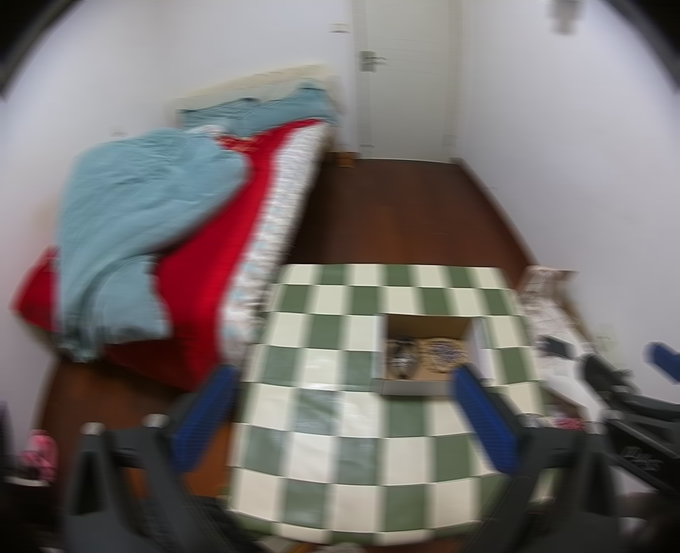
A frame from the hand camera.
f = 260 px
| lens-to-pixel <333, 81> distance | 162.8 centimeters |
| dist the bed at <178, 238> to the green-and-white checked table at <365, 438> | 66.5 centimeters |
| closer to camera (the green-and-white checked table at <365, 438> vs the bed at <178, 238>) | The green-and-white checked table |
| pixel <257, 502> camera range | 28.7 centimeters |
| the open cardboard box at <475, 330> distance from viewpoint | 41.9 centimeters |
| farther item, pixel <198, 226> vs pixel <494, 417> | Pixel <198, 226> |
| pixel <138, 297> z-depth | 43.4 centimeters |
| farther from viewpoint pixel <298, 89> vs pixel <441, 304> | Pixel <298, 89> |
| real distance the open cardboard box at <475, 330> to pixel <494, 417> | 40.1 centimeters |
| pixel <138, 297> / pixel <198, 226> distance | 30.4 centimeters |
